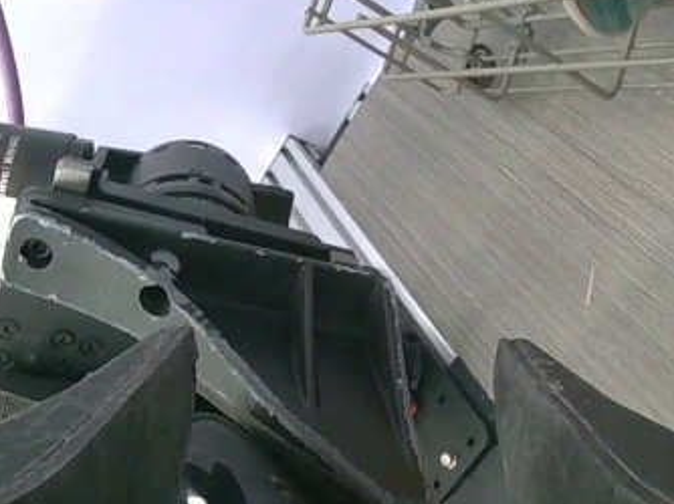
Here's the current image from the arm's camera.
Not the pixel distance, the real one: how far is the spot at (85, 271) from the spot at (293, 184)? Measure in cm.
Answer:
57.7cm
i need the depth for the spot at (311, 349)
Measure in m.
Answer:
0.195m
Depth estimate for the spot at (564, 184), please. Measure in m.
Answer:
0.514m
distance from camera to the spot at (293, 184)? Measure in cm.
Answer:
76.6cm
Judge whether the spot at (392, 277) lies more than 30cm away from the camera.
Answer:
yes
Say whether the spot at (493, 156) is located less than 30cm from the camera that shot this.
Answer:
no
